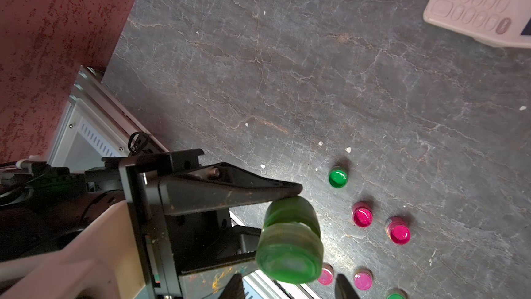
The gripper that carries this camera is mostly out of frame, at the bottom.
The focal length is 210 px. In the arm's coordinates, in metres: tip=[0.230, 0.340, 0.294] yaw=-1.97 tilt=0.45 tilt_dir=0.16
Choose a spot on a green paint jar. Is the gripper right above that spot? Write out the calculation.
Green paint jar: pixel (289, 254)
Going straight down, the gripper lands at: (295, 279)
Gap right in the image ≈ -0.002 m
Gap up in the image ≈ 0.013 m
Image right, in the arm's axes = (cos(yaw), sin(yaw)) = (cos(-1.97), sin(-1.97)) = (-0.389, -0.921)
Image up, in the arm's axes = (-sin(yaw), cos(yaw)) = (0.921, -0.389)
Move = gap right × image right + gap up × image up = -0.002 × (-0.389, -0.921) + 0.013 × (0.921, -0.389) = (0.013, -0.003) m
New position = tip + move = (0.230, 0.340) + (0.013, -0.003) = (0.243, 0.337) m
Length of the move = √(0.013² + (-0.003)²) = 0.013 m
Lined up (within 0.02 m)? 0.013 < 0.02, so yes
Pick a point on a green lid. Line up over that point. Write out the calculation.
Green lid: pixel (338, 176)
Going straight down, the gripper lands at: (295, 279)
Gap right in the image ≈ 0.013 m
Gap up in the image ≈ 0.022 m
Image right, in the arm's axes = (cos(yaw), sin(yaw)) = (cos(-1.97), sin(-1.97)) = (-0.389, -0.921)
Image up, in the arm's axes = (-sin(yaw), cos(yaw)) = (0.921, -0.389)
Move = gap right × image right + gap up × image up = 0.013 × (-0.389, -0.921) + 0.022 × (0.921, -0.389) = (0.015, -0.021) m
New position = tip + move = (0.230, 0.340) + (0.015, -0.021) = (0.245, 0.319) m
Length of the move = √(0.015² + (-0.021)²) = 0.026 m
Lined up to begin with (within 0.02 m)? 0.026 ≥ 0.02, so no
